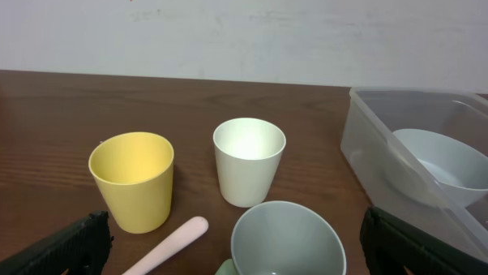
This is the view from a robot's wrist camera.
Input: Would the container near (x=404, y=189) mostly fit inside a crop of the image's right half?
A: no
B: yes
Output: B: yes
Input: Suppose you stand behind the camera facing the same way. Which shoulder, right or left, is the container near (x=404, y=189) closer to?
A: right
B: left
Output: A: right
